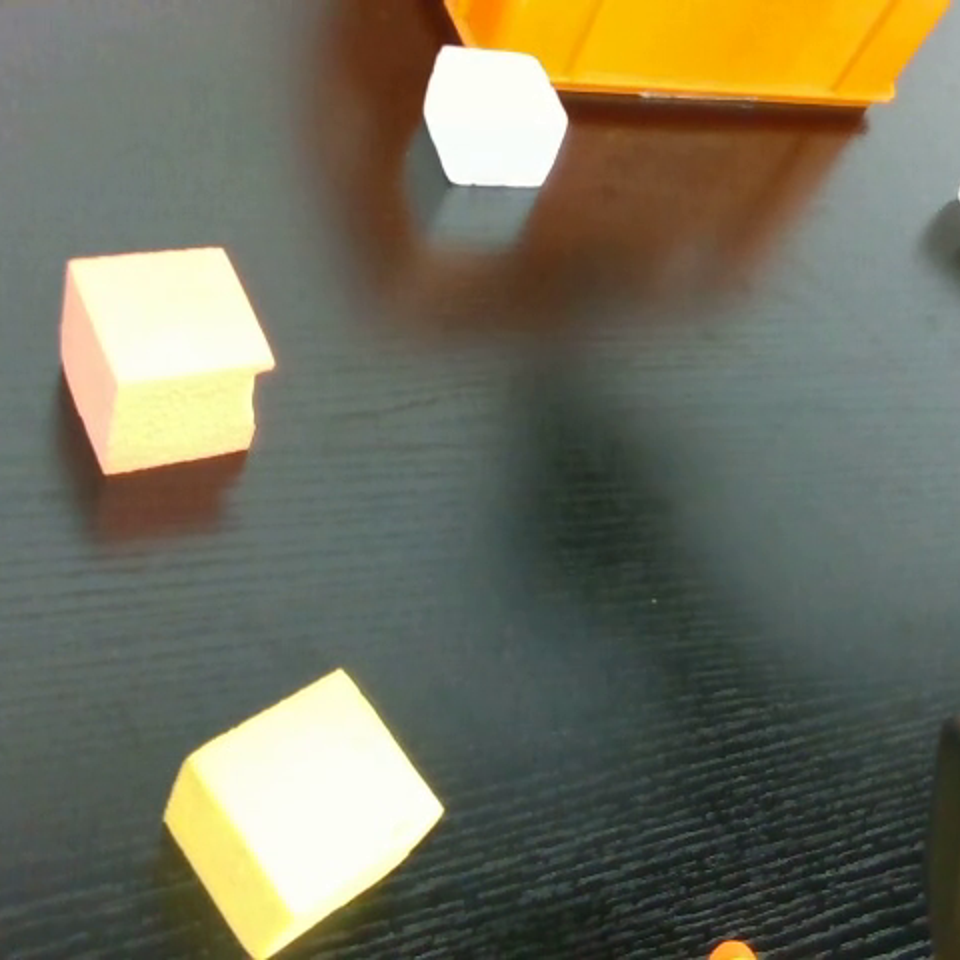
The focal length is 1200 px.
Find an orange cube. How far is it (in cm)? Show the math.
Pixel: (163, 349)
Edge pixels: (148, 252), (186, 460)
Span in pixels = sqrt((186 - 148)^2 + (460 - 252)^2) = 211 px
True span: about 5.1 cm
Depth = focal length * true span / span in pixels = 1200 * 5.1 / 211 = 29.0 cm
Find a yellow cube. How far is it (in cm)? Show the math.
Pixel: (301, 805)
Edge pixels: (198, 877), (395, 740)
Span in pixels = sqrt((395 - 198)^2 + (877 - 740)^2) = 240 px
True span: about 4.9 cm
Depth = focal length * true span / span in pixels = 1200 * 4.9 / 240 = 24.5 cm
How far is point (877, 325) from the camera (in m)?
0.450
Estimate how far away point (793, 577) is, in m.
0.362
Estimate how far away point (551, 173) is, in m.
0.430
